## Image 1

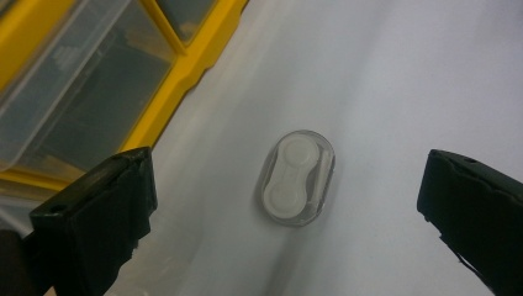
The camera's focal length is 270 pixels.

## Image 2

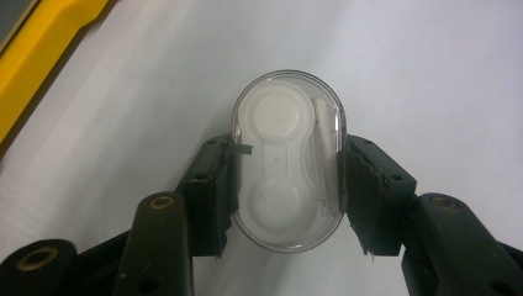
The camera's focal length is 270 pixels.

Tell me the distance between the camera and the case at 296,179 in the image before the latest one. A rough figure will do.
About 7 in from the camera.
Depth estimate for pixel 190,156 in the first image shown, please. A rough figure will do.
I'd say 8 in.
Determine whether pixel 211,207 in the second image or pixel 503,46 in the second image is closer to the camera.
Pixel 211,207 in the second image.
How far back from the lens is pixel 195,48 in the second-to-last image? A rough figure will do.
Somewhere near 8 in.
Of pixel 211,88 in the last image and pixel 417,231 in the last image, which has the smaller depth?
Pixel 417,231 in the last image is closest.
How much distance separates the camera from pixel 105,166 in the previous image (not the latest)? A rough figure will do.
Looks like 3 in.
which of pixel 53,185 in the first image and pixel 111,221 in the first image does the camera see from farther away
Pixel 53,185 in the first image is further.
